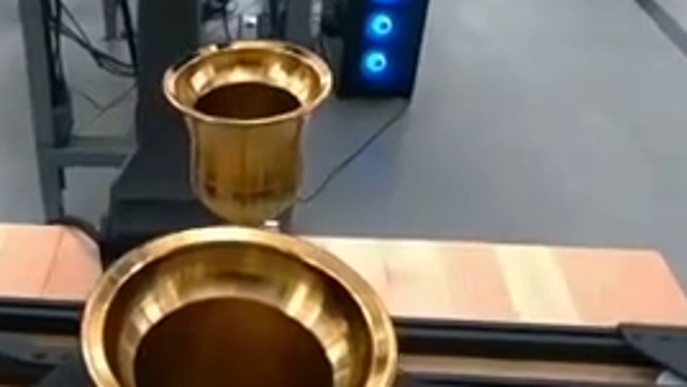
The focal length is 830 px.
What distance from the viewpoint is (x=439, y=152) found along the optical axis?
249.8 cm

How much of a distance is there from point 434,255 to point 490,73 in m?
2.27

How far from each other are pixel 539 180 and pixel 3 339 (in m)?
2.02

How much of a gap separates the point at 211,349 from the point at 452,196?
2236 mm

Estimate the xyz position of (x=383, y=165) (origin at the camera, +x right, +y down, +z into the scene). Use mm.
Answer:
(97, -77, 2408)

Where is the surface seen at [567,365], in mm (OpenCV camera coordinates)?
(153, 123, 632)

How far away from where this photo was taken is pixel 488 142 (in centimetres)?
256.1

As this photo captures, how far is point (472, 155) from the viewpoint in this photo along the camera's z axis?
98.45 inches

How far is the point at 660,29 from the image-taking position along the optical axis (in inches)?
129.71

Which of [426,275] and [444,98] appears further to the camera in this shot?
[444,98]

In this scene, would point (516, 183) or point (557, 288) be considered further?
point (516, 183)

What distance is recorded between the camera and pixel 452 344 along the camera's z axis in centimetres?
62.4

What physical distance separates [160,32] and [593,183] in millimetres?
2068

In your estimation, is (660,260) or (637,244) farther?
(637,244)

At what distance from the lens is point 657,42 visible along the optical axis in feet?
10.54

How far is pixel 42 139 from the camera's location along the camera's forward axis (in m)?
1.85

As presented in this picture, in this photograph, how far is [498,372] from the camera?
24.28 inches

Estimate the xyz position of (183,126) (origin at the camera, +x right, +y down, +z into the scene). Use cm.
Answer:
(-9.9, -4.1, 50.5)

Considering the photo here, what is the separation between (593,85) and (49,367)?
2595 millimetres

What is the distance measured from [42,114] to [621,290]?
4.711ft

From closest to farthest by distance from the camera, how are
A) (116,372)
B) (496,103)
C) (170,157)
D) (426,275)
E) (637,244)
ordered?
(116,372), (170,157), (426,275), (637,244), (496,103)

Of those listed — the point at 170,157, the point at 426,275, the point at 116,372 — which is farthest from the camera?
the point at 426,275

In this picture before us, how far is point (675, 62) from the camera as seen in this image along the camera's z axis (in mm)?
3087
